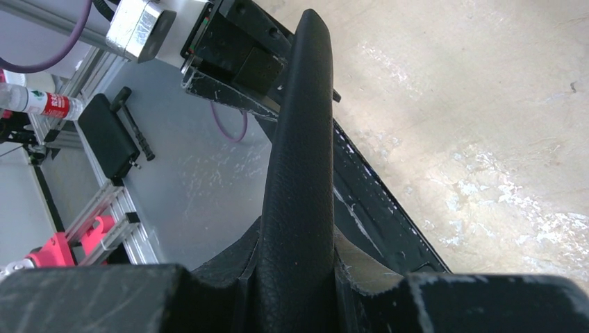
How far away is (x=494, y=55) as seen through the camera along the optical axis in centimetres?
40.2

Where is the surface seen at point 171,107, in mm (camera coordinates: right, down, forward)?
(-289, -142, 677)

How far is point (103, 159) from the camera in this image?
0.741m

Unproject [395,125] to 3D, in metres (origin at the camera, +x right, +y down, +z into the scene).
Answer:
(0.146, -0.068, 0.460)

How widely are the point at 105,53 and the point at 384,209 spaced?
0.837 m

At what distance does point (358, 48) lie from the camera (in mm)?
490

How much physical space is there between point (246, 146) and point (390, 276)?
525mm

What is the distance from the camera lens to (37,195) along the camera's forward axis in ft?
7.869

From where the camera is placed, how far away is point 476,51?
412 mm

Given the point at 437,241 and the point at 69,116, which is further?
the point at 69,116

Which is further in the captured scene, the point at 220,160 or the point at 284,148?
the point at 220,160

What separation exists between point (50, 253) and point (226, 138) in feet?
2.025

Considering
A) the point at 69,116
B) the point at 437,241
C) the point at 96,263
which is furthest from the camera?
the point at 69,116

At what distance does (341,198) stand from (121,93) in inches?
23.94

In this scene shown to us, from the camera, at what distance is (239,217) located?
580 mm

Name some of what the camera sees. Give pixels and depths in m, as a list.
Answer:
- pouch [302, 139]: 0.111 m

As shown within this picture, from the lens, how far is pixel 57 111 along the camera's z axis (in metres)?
0.798

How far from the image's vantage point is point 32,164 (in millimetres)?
2509
